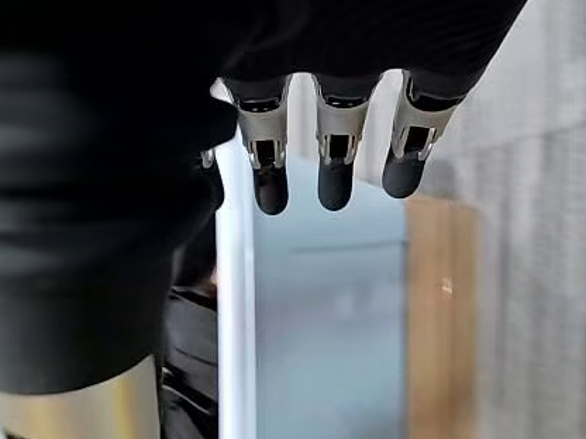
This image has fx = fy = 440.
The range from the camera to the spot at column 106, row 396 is 6.7 cm.
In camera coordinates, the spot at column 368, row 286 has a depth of 50.3 cm.
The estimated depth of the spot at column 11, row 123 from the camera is 5.0 cm.
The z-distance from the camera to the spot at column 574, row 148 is 56.6 cm.
